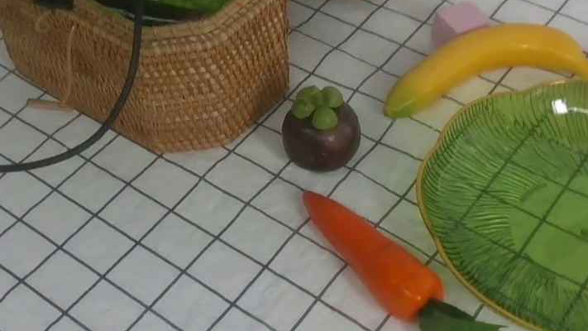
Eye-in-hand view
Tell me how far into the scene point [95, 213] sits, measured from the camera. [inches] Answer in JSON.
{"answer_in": 23.7}
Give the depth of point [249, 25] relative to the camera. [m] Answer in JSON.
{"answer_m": 0.587}
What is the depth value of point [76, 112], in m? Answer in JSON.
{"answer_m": 0.680}
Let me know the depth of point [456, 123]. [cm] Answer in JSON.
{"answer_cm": 61.2}
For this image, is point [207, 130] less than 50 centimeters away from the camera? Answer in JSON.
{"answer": false}
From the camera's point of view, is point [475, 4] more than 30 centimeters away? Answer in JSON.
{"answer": true}
